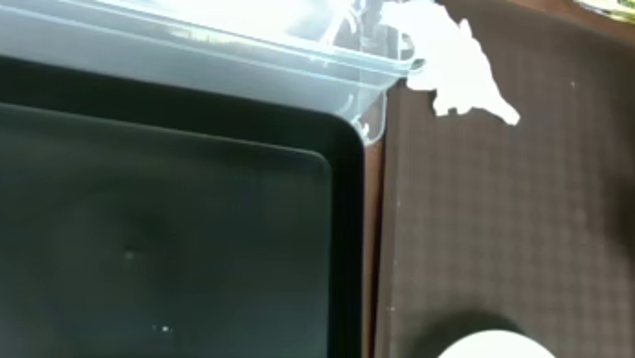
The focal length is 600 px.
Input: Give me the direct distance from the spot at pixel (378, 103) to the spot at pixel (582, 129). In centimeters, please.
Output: 19.3
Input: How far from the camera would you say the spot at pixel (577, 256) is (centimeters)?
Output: 44.9
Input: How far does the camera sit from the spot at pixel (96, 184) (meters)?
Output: 0.377
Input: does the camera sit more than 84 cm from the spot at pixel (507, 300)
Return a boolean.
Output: False
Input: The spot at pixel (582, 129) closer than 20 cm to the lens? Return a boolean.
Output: False
